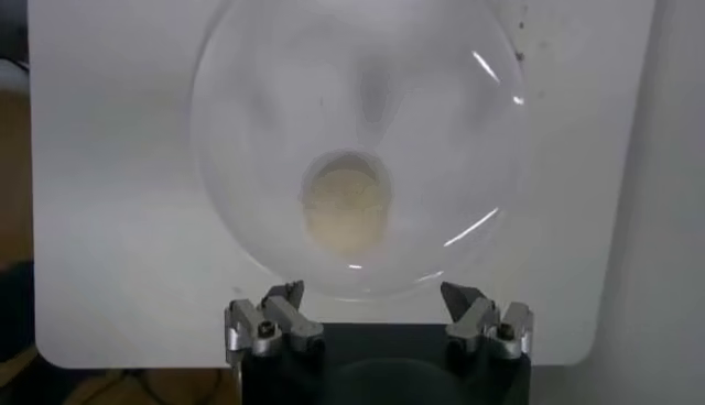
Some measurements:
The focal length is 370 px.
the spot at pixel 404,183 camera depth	14.5in.
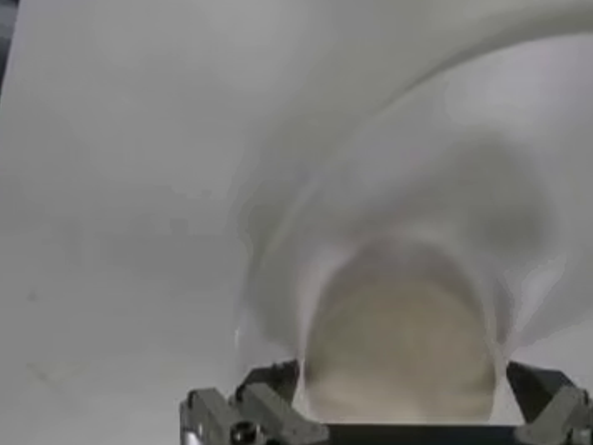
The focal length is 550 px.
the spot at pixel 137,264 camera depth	10.5in.
